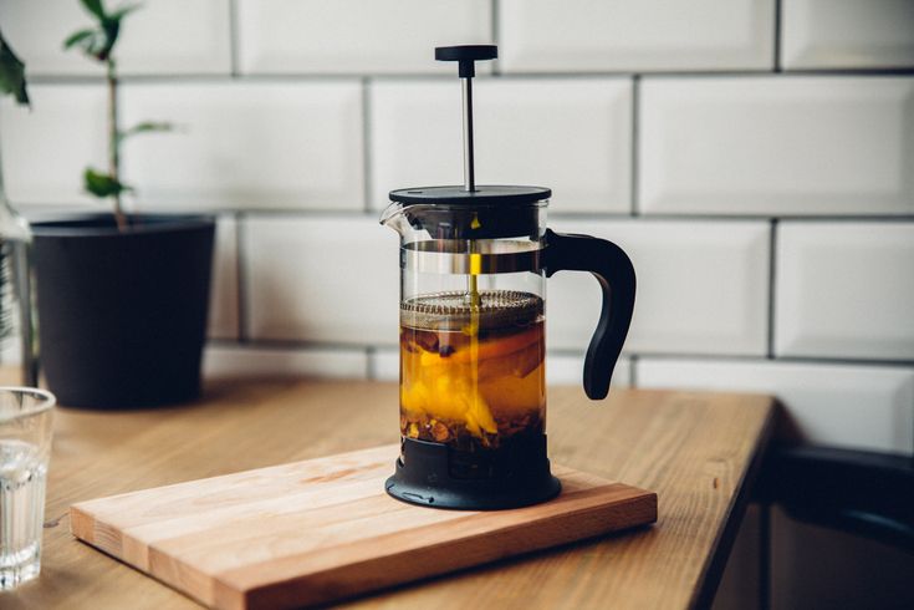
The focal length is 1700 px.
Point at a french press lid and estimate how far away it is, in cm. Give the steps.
Location: (471, 197)
Edge pixels: (461, 45), (476, 237)
Size in pixels = √((476 − 461)² + (237 − 45)²) = 193 px
Actual size ≈ 9.4 cm
Depth = focal length × actual size / size in pixels = 1700 × 9.4 / 193 = 82.8 cm
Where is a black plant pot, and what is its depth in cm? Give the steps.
Location: (122, 309)
Edge pixels: (110, 406), (134, 217)
Size in pixels = √((134 − 110)² + (406 − 217)²) = 191 px
Actual size ≈ 12.4 cm
Depth = focal length × actual size / size in pixels = 1700 × 12.4 / 191 = 110.4 cm
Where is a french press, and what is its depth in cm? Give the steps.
Location: (489, 329)
Edge pixels: (481, 508), (496, 49)
Size in pixels = √((496 − 481)² + (508 − 49)²) = 459 px
Actual size ≈ 22.9 cm
Depth = focal length × actual size / size in pixels = 1700 × 22.9 / 459 = 84.8 cm
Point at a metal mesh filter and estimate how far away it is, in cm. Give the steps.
Location: (464, 313)
Edge pixels: (401, 313), (541, 308)
Size in pixels = √((541 − 401)² + (313 − 308)²) = 140 px
Actual size ≈ 7.0 cm
Depth = focal length × actual size / size in pixels = 1700 × 7.0 / 140 = 85.0 cm
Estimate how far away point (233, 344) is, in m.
1.257
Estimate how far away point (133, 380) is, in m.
1.115
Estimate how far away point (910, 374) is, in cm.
111.7
